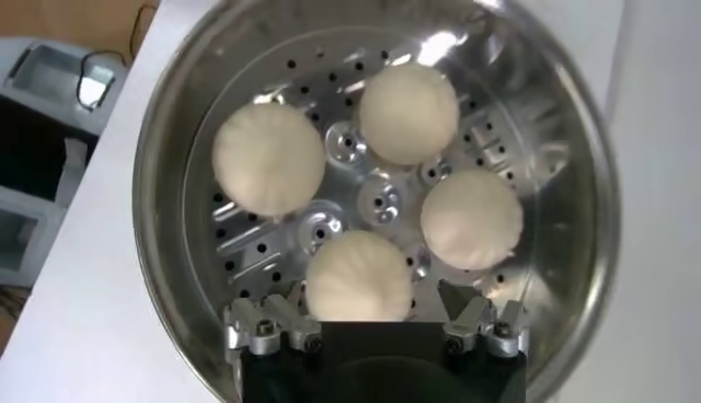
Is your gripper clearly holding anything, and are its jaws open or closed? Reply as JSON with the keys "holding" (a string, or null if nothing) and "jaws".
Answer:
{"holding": null, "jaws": "open"}
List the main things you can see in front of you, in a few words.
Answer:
Metal steamer, round pale buns, white tabletop
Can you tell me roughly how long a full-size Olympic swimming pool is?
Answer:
An Olympic swimming pool is 50 metres long.
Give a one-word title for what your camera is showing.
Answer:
Buns
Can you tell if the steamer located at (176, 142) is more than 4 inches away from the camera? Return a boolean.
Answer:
True
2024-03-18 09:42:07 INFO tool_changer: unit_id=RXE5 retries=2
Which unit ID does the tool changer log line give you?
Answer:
Unit ID RXE5
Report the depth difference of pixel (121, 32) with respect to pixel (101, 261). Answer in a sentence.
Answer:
The depth gap between pixel (101, 261) and the farther pixel (121, 32) is 28.7 inches.
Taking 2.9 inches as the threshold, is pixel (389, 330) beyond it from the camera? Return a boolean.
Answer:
True
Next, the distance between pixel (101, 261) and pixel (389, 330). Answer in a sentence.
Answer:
The 3D distance between pixel (101, 261) and pixel (389, 330) comes to 13.5 inches.
